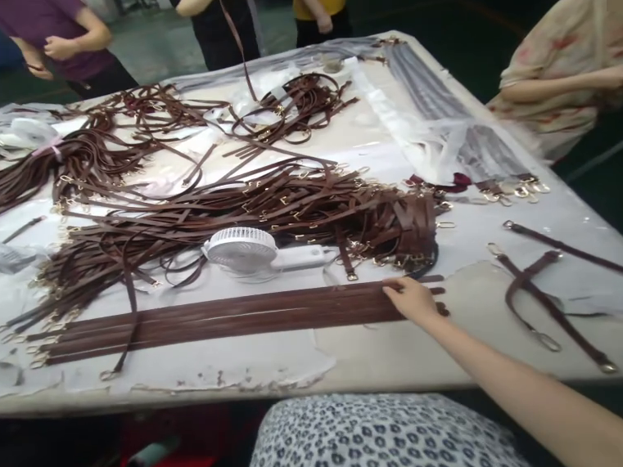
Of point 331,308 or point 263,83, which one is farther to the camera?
point 263,83

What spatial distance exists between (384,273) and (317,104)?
37.23 inches

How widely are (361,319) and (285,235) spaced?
0.332 m

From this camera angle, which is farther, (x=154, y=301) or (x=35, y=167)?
(x=35, y=167)

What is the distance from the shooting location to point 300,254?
2.336 ft

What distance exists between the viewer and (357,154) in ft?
3.129

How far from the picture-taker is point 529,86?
41.72 inches

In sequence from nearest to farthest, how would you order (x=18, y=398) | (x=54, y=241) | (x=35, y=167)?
(x=18, y=398) → (x=54, y=241) → (x=35, y=167)

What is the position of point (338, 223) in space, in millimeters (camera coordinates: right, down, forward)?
(67, -37, 718)

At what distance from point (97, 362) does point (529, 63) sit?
1.779m

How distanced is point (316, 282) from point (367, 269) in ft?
0.464

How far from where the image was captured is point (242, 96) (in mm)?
1120

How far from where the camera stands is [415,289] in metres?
0.553

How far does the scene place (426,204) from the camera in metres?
0.775

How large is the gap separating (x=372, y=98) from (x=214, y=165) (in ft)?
2.461

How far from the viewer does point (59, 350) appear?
621mm

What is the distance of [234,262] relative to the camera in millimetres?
630

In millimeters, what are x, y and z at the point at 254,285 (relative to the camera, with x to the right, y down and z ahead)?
(-161, 193, 706)

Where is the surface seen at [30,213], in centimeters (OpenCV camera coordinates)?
(-122.0, -11.4, 93.4)

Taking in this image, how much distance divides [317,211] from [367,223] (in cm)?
14.3

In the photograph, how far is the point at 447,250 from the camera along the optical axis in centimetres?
75.0

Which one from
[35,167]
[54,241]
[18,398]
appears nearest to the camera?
[18,398]

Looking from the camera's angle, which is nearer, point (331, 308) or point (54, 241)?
point (331, 308)
